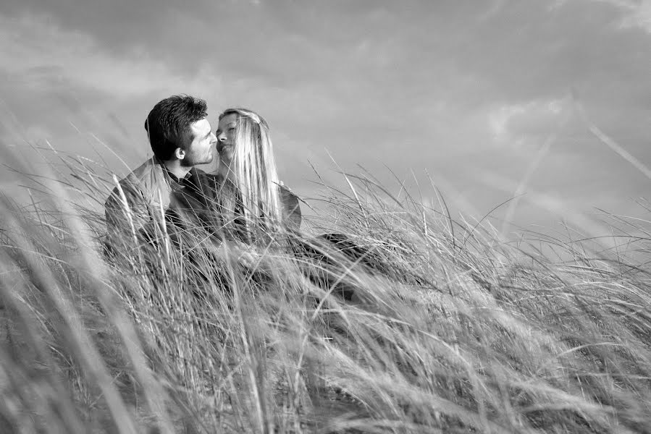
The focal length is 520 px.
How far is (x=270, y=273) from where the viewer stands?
1.57 metres

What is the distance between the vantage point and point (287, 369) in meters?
1.06

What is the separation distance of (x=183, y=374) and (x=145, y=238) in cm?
49

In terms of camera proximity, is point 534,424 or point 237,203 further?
point 237,203

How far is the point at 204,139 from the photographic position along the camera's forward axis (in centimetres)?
257

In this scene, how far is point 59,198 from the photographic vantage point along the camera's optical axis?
1.12 m

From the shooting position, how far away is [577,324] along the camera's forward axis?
1.43 m

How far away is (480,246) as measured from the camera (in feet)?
5.82

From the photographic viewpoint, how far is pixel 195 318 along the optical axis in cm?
119

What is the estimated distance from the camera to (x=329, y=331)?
143cm

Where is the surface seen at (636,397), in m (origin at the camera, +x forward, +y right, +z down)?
(1.15, 0.69, 0.40)

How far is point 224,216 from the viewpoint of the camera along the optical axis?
1.81m

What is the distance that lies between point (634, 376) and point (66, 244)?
1.49m

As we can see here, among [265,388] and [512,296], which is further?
[512,296]

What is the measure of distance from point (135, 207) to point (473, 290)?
1.02 meters

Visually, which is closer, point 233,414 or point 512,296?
point 233,414

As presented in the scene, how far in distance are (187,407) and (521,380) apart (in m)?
0.69

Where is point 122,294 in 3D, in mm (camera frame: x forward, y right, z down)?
(1347, -525, 200)

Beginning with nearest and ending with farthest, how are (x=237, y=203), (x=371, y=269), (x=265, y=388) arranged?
(x=265, y=388) → (x=371, y=269) → (x=237, y=203)

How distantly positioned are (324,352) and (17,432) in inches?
24.5

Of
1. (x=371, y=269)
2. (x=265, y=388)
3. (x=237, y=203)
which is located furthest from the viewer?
(x=237, y=203)

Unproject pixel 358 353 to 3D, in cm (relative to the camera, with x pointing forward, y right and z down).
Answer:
(138, 9, 36)

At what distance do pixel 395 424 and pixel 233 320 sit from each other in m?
0.45
